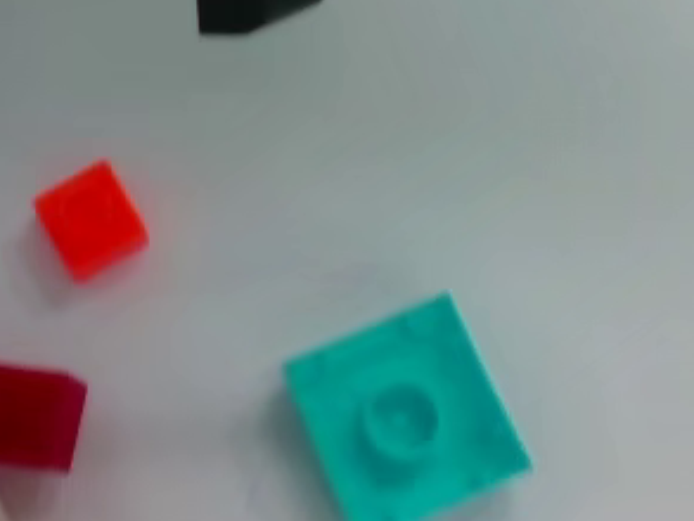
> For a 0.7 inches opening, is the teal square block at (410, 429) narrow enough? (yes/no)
No.
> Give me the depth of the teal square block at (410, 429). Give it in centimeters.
24.4 centimeters.
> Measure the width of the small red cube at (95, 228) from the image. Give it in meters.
0.015 meters.
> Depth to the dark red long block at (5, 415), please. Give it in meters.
0.242 meters.
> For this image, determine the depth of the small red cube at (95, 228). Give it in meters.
0.256 meters.
